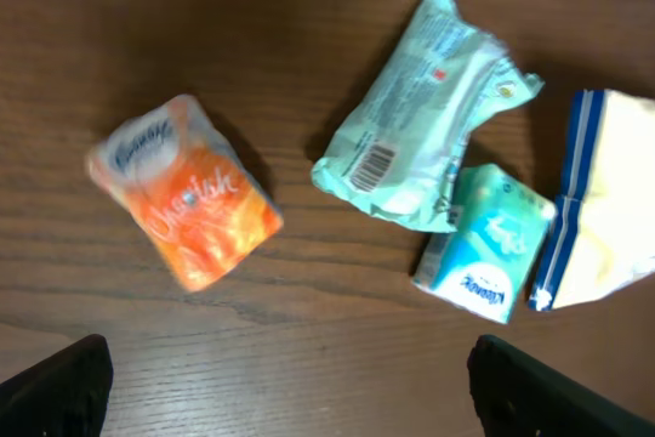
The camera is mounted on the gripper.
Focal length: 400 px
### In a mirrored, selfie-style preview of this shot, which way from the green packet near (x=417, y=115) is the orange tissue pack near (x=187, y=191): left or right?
Right.

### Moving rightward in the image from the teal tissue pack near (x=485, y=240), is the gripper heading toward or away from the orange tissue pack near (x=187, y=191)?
Away from.

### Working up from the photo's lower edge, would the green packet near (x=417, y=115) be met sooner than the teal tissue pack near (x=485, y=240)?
No.

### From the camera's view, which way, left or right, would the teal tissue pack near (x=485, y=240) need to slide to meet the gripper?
Left.

